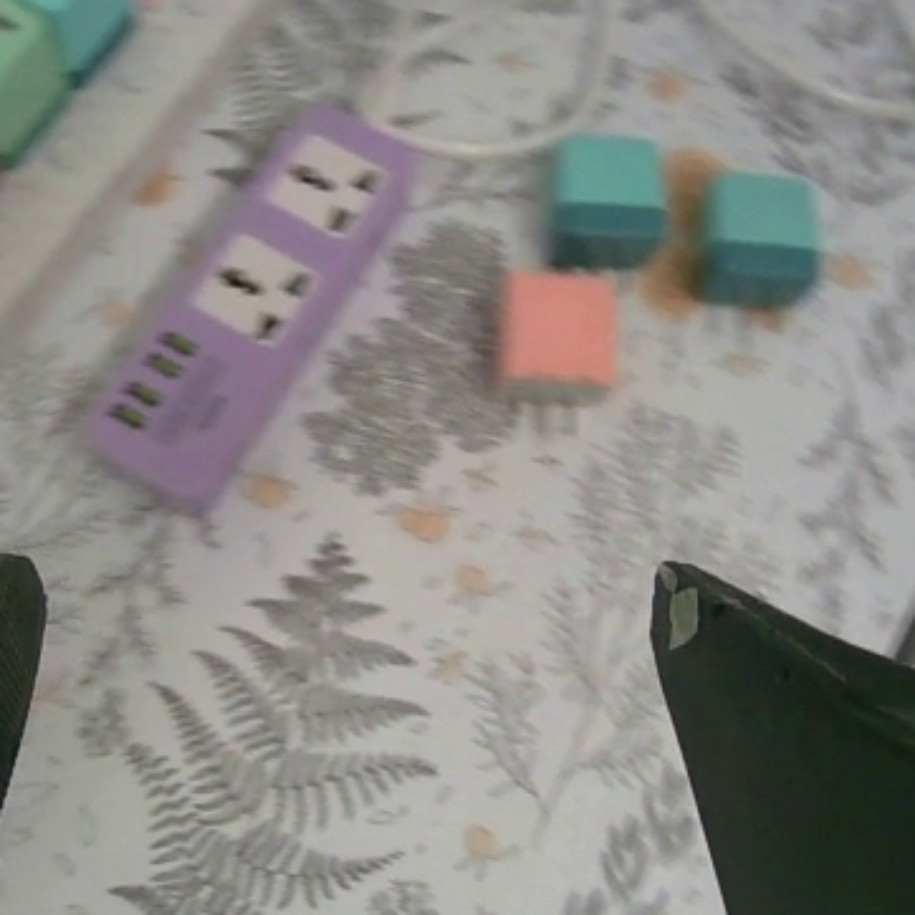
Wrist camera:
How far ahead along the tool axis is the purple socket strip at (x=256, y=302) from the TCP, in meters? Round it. 0.19 meters
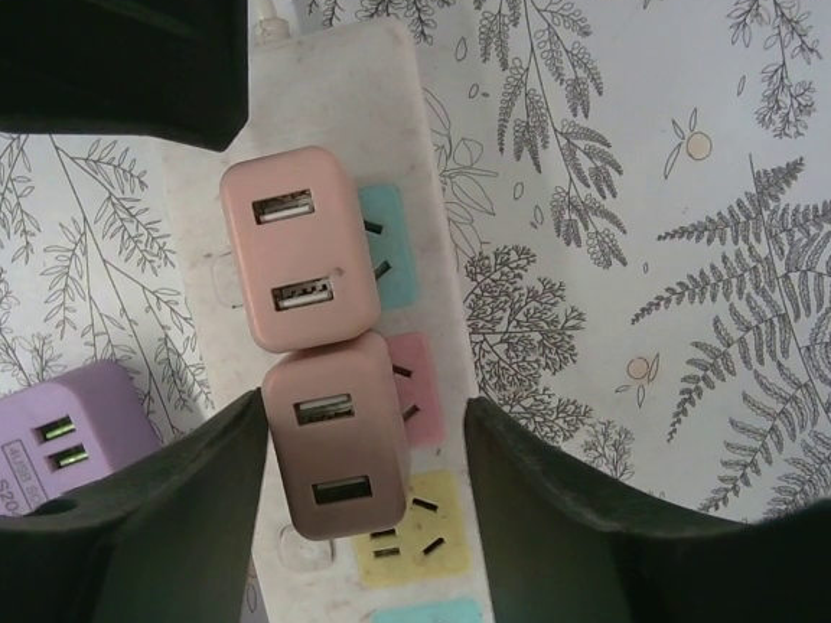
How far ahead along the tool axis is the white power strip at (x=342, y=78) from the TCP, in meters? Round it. 0.07 meters
